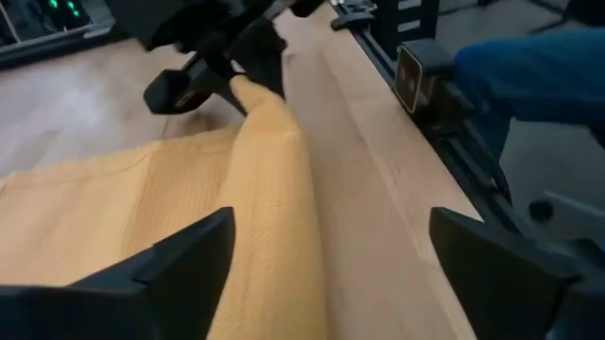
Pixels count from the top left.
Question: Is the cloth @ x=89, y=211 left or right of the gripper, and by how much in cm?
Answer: 19.3 to the left

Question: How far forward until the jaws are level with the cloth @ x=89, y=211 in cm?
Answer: 13.3

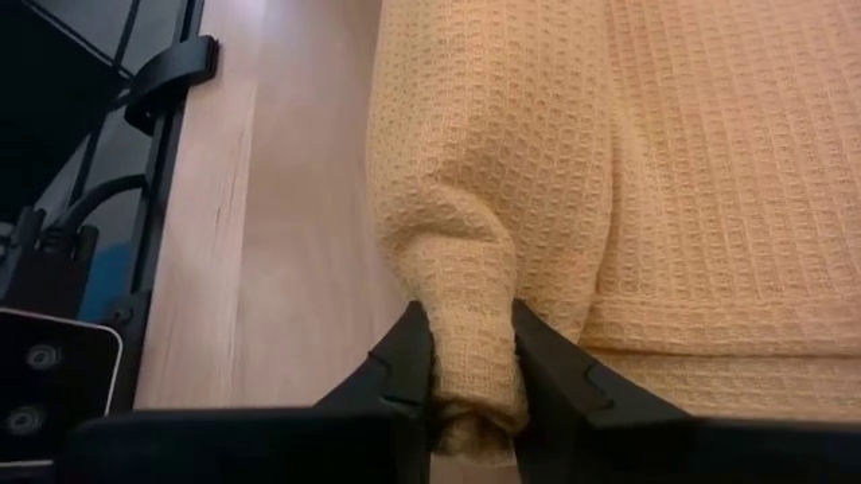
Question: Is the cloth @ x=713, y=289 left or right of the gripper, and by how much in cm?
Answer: 6.3 to the right

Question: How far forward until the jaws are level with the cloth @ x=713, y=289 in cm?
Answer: 0.5

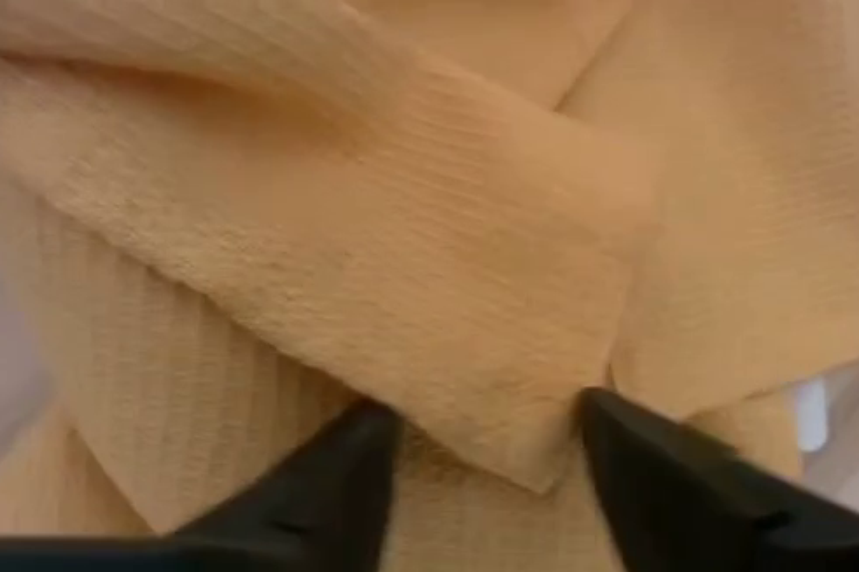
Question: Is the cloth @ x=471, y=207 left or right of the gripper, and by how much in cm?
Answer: 0.2 to the left

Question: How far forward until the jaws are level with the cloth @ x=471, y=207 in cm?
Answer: 2.0

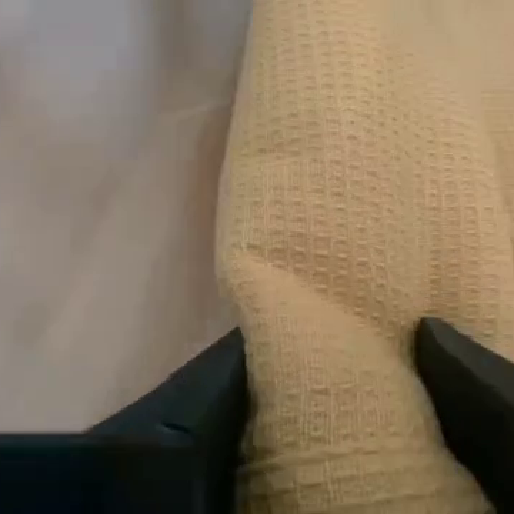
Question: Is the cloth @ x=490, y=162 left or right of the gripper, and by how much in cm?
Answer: 4.6 to the right

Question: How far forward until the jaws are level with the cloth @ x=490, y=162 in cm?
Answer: 4.4

